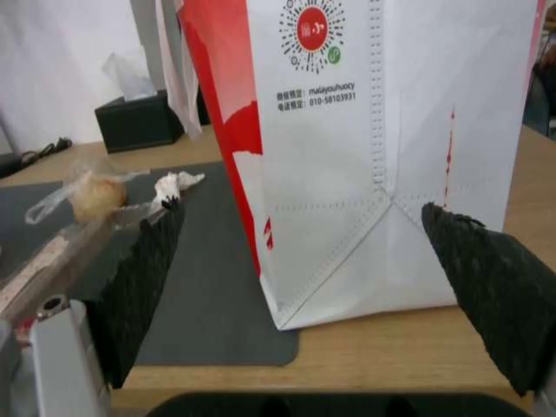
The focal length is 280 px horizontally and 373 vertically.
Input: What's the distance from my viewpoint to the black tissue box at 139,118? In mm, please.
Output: 748 millimetres
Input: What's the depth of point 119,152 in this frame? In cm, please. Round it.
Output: 79 centimetres
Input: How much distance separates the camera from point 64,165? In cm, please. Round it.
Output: 77 centimetres
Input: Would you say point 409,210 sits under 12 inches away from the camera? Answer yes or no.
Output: Yes
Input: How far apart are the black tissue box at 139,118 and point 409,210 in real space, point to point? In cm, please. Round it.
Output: 73 centimetres
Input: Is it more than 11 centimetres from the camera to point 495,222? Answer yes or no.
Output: Yes
